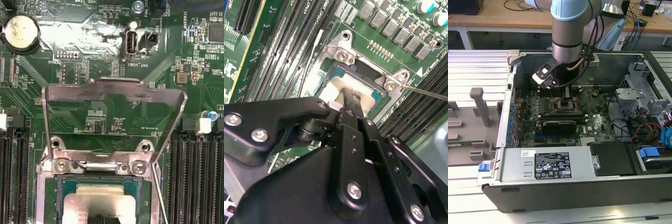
### how far away is the cpu at column 75, row 212 from the camera in this shot
In centimeters, please.
The cpu at column 75, row 212 has a depth from the camera of 14.9 centimetres.

### Please tell me the depth of point column 147, row 49 as seen from the camera. In centimeters, please.
Point column 147, row 49 sits 17.6 centimetres from the camera.

### What is the distance between the camera and point column 10, row 113? In centimeters, please.
Point column 10, row 113 is at a depth of 16.3 centimetres.

### Distance of point column 167, row 65 from the lens? In centimeters, please.
The estimated depth of point column 167, row 65 from the camera is 17.7 centimetres.

### What's the depth of point column 219, row 48 in this frame? In centimeters, please.
The distance between the lens and point column 219, row 48 is 18.3 centimetres.

### Please tell me the depth of point column 165, row 186 as seen from the camera. In centimeters, please.
The photo places point column 165, row 186 at a depth of 17.1 centimetres.

